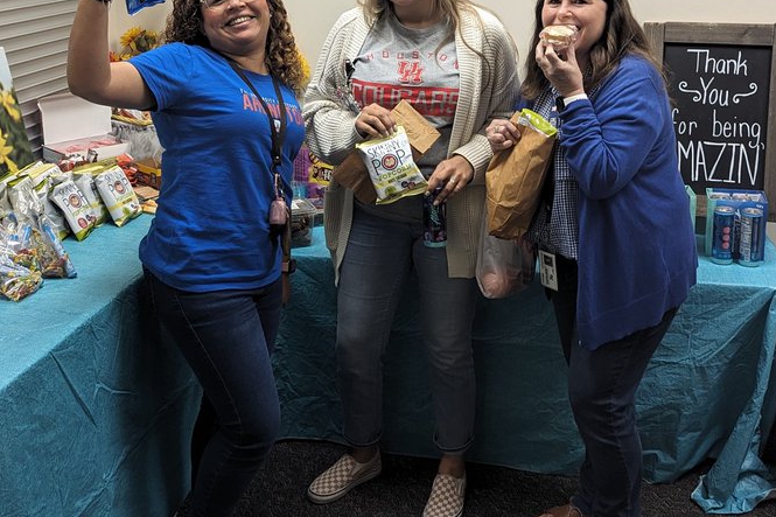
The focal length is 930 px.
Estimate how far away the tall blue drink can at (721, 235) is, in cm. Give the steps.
Edge pixels: (724, 201), (721, 262)
Real size ≈ 16.9 cm
Size in the image = √((724 − 721)² + (262 − 201)²) = 61 px
Distance = focal length × real size ÷ size in the image = 930 × 16.9 ÷ 61 = 257.7 cm
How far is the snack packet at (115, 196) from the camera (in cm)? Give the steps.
Edge pixels: (104, 169), (130, 221)
Real size ≈ 16.2 cm
Size in the image = √((130 − 104)² + (221 − 169)²) = 58 px
Distance = focal length × real size ÷ size in the image = 930 × 16.2 ÷ 58 = 259.8 cm
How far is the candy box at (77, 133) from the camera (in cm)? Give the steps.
Edge pixels: (43, 148), (127, 148)
Real size ≈ 25.4 cm
Size in the image = 127 − 43 = 84 px
Distance = focal length × real size ÷ size in the image = 930 × 25.4 ÷ 84 = 281.2 cm
